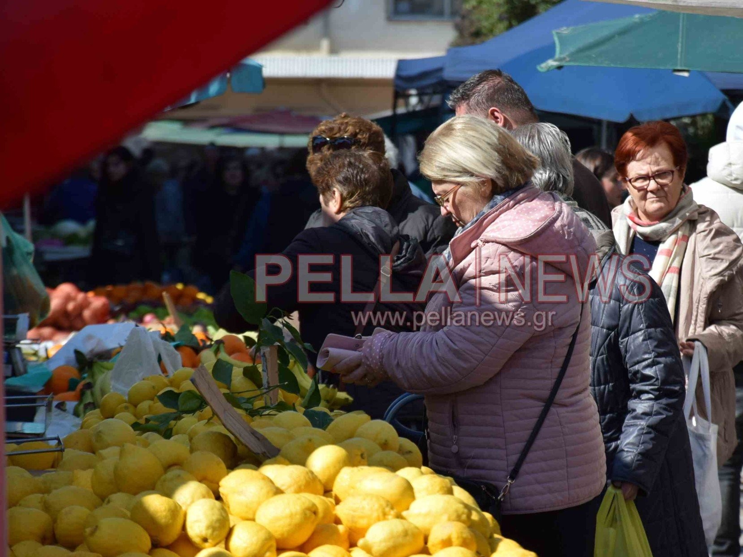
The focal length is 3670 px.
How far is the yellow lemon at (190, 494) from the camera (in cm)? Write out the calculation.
Edge pixels: (173, 499), (208, 487)
Actual span ~ 5.6 cm
Apparent span = sqrt((208 - 173)**2 + (499 - 487)**2) = 37 px
Depth = focal length * actual span / apparent span = 3670 * 5.6 / 37 = 555.5 cm
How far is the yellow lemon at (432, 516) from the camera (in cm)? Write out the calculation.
Edge pixels: (408, 520), (468, 505)
Actual span ~ 9.3 cm
Apparent span = sqrt((468 - 408)**2 + (520 - 505)**2) = 62 px
Depth = focal length * actual span / apparent span = 3670 * 9.3 / 62 = 550.5 cm
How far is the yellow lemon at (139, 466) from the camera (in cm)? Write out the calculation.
Edge pixels: (134, 444), (134, 494)
Actual span ~ 7.6 cm
Apparent span = 494 - 444 = 50 px
Depth = focal length * actual span / apparent span = 3670 * 7.6 / 50 = 557.8 cm
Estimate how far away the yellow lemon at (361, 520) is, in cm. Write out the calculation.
Edge pixels: (350, 544), (398, 512)
Actual span ~ 8.8 cm
Apparent span = sqrt((398 - 350)**2 + (544 - 512)**2) = 58 px
Depth = focal length * actual span / apparent span = 3670 * 8.8 / 58 = 556.8 cm
